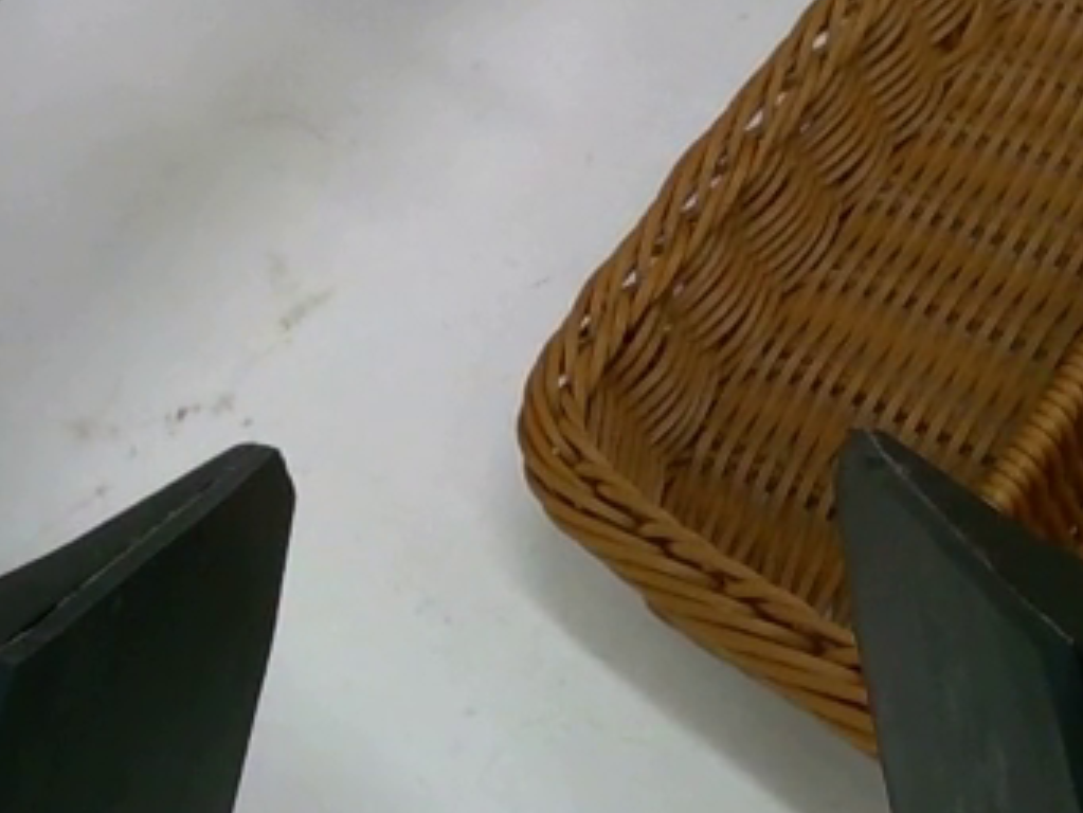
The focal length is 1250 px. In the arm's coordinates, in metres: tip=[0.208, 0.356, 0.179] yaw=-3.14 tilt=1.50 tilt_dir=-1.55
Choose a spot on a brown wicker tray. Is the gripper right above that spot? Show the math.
Brown wicker tray: pixel (757, 211)
Going straight down, the gripper lands at: (830, 796)
Error right in the picture ≈ 0.006 m (as if seen from straight overhead; perspective puts the point's pixel left of the landing spot)
Error up in the picture ≈ 0.125 m
Picture right, in the arm's axes = (cos(yaw), sin(yaw)) = (cos(-3.14), sin(-3.14)) = (-1.000, -0.002)
Picture up, in the arm's axes = (-sin(yaw), cos(yaw)) = (0.002, -1.000)
Move = error right × picture right + error up × picture up = 0.006 × (-1.000, -0.002) + 0.125 × (0.002, -1.000) = (-0.006, -0.125) m
New position = tip + move = (0.208, 0.356) + (-0.006, -0.125) = (0.202, 0.231) m
Distance to move = √((-0.006)² + (-0.125)²) = 0.125 m
Lined up (within 0.02 m)? 0.125 ≥ 0.02, so no
